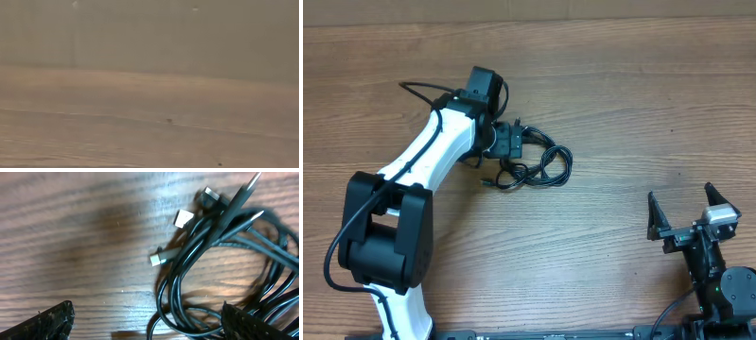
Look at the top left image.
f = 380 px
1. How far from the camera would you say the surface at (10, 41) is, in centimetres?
The depth is 64.1 centimetres.
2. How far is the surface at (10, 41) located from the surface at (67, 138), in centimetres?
Around 27.4 centimetres, point to point.
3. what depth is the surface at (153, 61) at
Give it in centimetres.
Approximately 63.5 centimetres.
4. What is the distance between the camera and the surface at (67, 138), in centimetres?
Estimated at 45.3 centimetres.
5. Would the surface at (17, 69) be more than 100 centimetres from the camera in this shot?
No.
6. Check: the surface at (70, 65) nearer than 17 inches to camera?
No.
